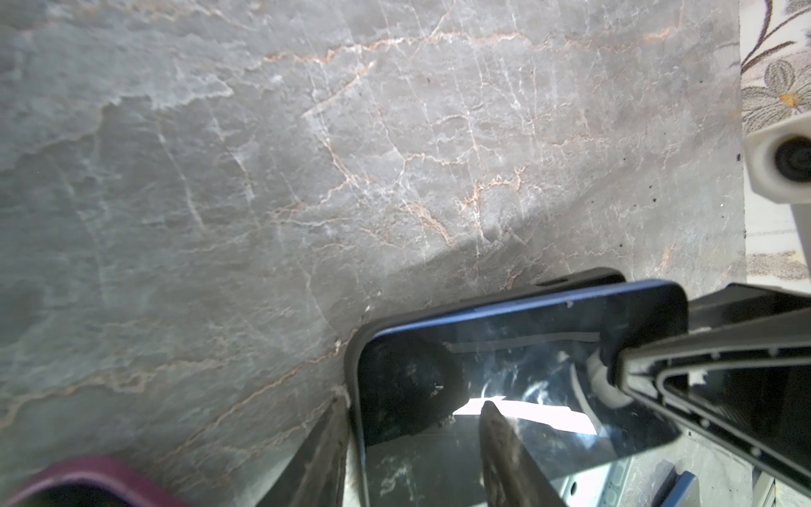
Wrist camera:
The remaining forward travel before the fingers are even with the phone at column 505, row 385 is 1.5 centimetres.
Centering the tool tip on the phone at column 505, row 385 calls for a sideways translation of 3.6 centimetres right.
